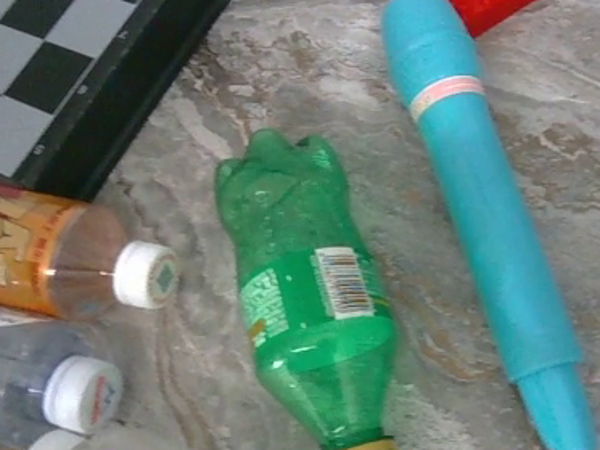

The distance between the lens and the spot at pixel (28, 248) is 28.8 cm.
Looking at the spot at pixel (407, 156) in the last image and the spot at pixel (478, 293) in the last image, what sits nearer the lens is the spot at pixel (478, 293) in the last image.
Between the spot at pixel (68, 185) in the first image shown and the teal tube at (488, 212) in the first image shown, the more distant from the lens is the spot at pixel (68, 185) in the first image shown.
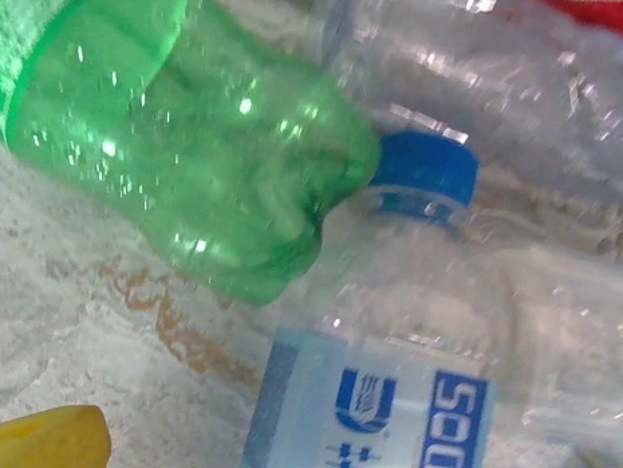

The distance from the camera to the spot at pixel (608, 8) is 16.8 cm.
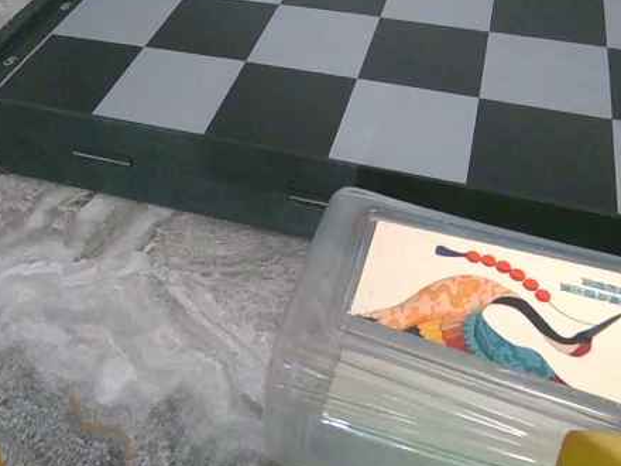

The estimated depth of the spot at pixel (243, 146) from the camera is 16.9 cm.
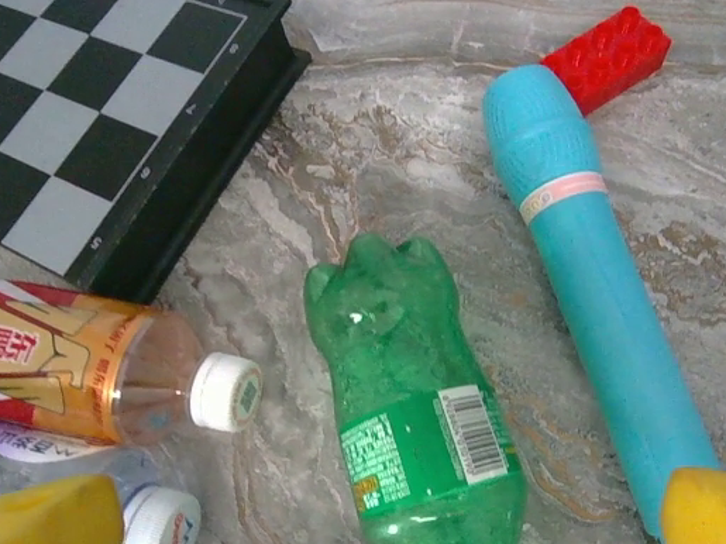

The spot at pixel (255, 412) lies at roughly 24.9 cm from the camera.
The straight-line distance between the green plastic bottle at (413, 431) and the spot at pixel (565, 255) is 9.9 cm.
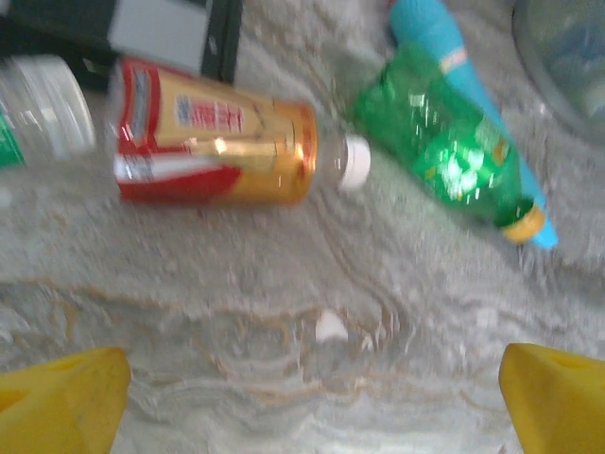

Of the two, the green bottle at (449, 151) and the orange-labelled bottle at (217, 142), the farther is the green bottle.
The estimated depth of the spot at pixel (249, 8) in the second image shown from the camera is 18.0 cm.
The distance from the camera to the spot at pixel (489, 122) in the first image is 28.7 cm.
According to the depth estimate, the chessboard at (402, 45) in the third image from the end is 20.2 cm from the camera.
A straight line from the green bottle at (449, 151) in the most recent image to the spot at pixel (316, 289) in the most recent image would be 12.2 cm long.
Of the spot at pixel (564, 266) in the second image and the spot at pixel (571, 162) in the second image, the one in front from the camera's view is the spot at pixel (564, 266) in the second image.
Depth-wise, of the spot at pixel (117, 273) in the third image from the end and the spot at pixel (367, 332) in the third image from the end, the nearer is the spot at pixel (367, 332) in the third image from the end.
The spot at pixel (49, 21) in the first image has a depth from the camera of 37.4 cm.
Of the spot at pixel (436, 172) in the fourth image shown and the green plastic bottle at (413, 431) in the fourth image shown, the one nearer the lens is the green plastic bottle at (413, 431) in the fourth image shown.
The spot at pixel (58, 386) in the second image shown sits 15.1 cm from the camera.
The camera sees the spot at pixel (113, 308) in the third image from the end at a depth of 17.7 cm.
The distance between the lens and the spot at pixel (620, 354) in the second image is 14.7 cm.
